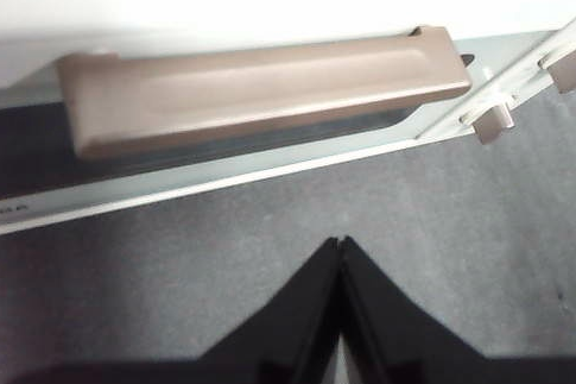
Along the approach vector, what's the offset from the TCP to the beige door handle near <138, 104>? For the fingertips to be even with the beige door handle near <138, 104>, the arm must advance 1.6in.
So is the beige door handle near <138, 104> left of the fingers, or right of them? The lateral correction needed for the beige door handle near <138, 104> is to the left.
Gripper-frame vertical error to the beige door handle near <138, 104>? The gripper's vertical error to the beige door handle near <138, 104>, expressed in its own frame, is 1.1in up.
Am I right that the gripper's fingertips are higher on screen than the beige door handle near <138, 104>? No.
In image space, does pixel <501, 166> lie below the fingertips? No.
